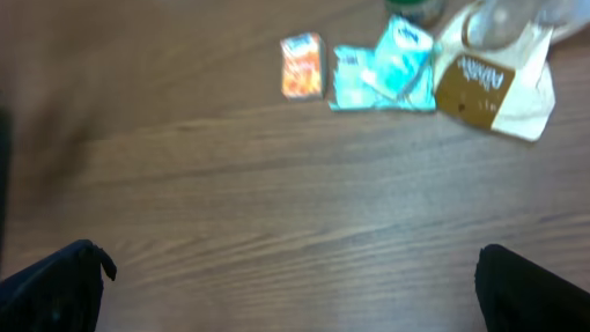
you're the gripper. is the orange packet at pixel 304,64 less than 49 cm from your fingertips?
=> yep
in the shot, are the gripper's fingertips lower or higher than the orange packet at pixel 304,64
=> lower
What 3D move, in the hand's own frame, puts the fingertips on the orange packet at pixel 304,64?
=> right 0.6 cm, down 5.4 cm and forward 38.1 cm
